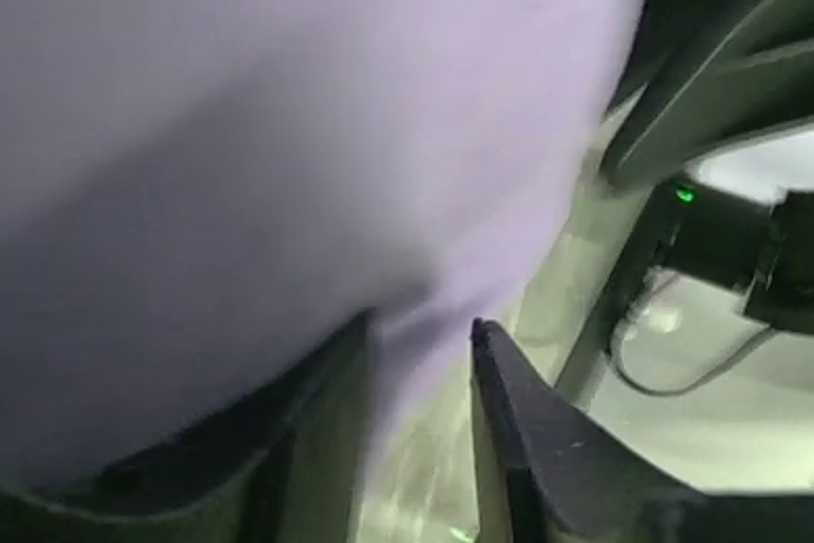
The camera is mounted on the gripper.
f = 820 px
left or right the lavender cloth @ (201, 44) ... left
